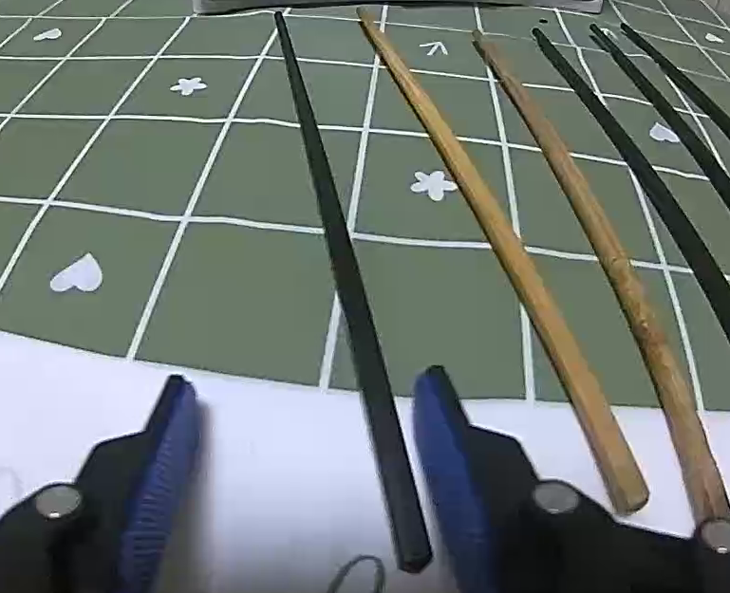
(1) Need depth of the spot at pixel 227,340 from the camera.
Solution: 13.8 centimetres
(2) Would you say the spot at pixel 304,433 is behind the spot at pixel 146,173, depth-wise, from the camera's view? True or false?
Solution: False
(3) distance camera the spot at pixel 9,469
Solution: 10.7 centimetres
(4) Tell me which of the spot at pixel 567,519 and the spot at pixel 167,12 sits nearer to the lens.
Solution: The spot at pixel 567,519
